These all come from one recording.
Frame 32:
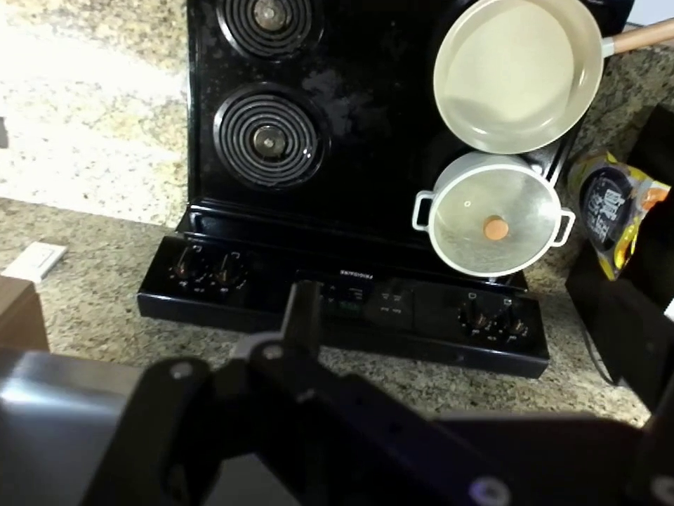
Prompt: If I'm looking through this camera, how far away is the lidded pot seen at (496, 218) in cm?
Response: 94.2 centimetres

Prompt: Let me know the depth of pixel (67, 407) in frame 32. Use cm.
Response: 30.6 centimetres

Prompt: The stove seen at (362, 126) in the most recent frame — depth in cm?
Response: 99.6 centimetres

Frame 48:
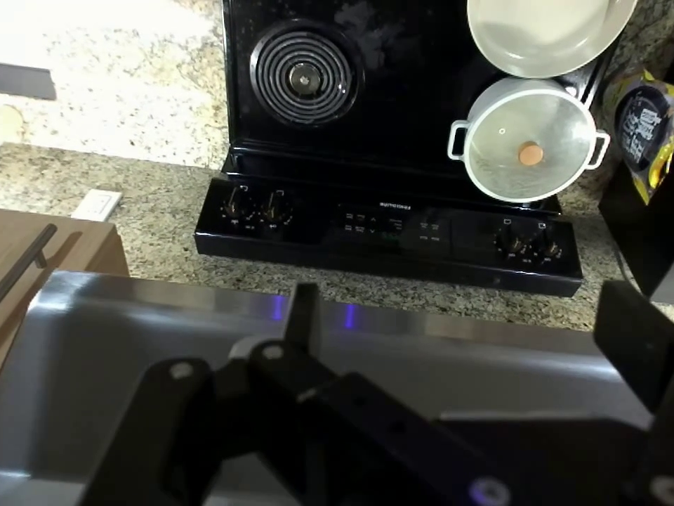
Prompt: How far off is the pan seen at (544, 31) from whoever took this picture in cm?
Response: 92.2 centimetres

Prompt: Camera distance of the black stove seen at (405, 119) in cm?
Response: 107.8 centimetres

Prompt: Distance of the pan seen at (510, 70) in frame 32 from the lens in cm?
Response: 89.7 centimetres

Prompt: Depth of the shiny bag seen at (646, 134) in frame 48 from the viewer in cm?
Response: 89.3 centimetres

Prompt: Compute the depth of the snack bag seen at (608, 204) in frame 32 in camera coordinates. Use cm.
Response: 89.9 centimetres

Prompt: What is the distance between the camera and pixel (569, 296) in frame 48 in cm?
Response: 100.6 centimetres

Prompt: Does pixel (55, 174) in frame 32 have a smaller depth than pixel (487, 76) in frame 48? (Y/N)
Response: N

